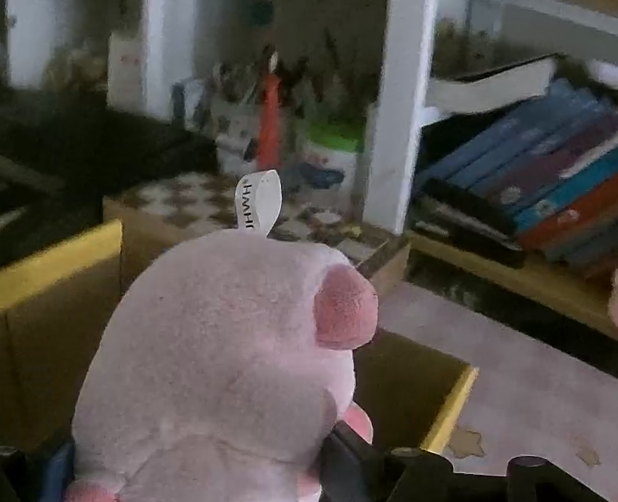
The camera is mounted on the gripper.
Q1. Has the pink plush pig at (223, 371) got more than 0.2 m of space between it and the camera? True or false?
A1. False

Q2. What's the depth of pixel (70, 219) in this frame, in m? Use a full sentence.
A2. The z-distance from the camera to pixel (70, 219) is 0.549 m.

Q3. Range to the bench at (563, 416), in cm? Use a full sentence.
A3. From the viewpoint of this photo, the bench at (563, 416) is 41.7 cm away.

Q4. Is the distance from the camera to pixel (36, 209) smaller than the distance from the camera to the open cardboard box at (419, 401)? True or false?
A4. False

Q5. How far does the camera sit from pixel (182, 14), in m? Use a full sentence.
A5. The camera sees pixel (182, 14) at a depth of 0.786 m.

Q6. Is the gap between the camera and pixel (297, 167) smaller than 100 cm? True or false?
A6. True

